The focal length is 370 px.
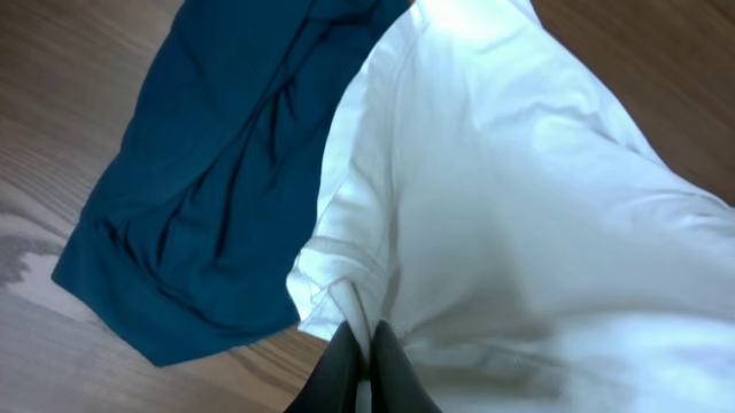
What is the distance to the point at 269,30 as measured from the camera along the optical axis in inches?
13.59

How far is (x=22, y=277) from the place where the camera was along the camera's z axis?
0.367 metres

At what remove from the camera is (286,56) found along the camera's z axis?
0.354 metres

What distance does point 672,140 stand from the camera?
438mm

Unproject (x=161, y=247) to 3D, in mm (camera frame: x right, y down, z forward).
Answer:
(-209, 41, 375)

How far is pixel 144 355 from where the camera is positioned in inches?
15.39

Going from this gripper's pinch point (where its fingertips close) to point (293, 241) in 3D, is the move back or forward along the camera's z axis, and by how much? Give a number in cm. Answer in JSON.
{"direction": "forward", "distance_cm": 28.8}

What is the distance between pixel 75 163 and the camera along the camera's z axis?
0.359 m

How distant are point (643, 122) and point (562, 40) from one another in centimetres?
13.9

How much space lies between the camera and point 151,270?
0.377 m

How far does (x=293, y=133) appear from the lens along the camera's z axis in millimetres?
372

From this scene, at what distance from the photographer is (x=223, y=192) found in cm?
36.5

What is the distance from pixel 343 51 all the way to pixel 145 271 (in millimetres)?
296

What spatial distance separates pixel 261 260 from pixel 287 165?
0.102m

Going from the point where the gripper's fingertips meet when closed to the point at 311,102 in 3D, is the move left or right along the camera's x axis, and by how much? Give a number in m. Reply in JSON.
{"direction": "left", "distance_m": 0.054}

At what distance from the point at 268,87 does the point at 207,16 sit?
0.270 feet

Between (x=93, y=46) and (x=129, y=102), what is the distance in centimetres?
5.9

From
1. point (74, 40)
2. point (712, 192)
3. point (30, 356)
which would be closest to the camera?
point (74, 40)

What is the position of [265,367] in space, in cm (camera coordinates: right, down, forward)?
(-11.4, 17.8, 41.2)

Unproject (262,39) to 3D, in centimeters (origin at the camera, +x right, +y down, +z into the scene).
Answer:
(-9.9, -15.7, 34.6)

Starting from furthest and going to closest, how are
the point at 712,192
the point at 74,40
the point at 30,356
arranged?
1. the point at 712,192
2. the point at 30,356
3. the point at 74,40

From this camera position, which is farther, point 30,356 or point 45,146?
point 30,356

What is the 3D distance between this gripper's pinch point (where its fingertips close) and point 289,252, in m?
0.300

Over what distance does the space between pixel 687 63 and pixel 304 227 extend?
0.476 meters

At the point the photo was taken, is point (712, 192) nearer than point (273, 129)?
No

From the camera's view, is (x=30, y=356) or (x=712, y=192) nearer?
(x=30, y=356)

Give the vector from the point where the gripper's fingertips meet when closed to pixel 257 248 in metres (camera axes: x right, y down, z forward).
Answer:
(-0.112, 0.009, 0.288)
